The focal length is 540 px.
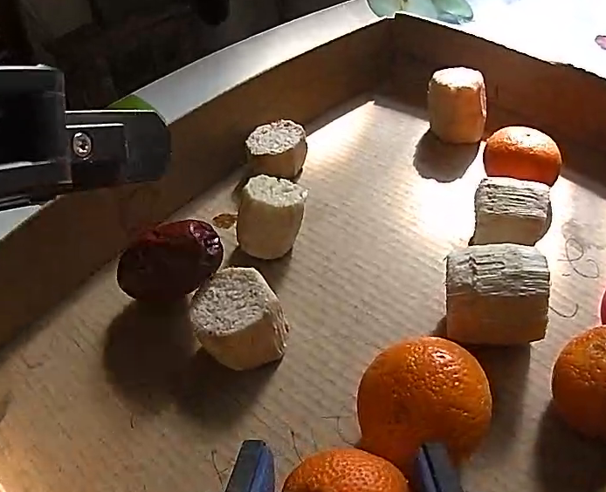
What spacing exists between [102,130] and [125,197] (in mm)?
100

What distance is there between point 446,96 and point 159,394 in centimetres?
17.2

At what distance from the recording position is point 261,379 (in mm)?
161

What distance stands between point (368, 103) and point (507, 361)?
6.54 inches

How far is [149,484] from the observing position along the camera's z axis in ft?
0.458

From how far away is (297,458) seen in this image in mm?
141

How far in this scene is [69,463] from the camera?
146 mm

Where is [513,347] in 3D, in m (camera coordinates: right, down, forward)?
(0.067, 0.031, 0.159)

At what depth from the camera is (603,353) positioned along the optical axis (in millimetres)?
125

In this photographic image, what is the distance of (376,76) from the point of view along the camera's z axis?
291 mm

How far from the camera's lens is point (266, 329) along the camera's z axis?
15.5 cm

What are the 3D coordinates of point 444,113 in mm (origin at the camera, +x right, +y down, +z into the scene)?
(63, -61, 233)

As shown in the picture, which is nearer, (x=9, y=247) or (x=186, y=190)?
(x=9, y=247)

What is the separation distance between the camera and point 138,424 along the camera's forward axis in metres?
0.154

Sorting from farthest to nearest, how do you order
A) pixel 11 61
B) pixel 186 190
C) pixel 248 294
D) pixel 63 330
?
pixel 11 61
pixel 186 190
pixel 63 330
pixel 248 294

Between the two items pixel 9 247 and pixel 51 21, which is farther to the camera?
pixel 51 21

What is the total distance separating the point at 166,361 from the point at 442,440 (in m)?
0.094

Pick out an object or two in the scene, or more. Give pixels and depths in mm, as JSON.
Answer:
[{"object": "dark red date", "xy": [170, 256], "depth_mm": 177}]
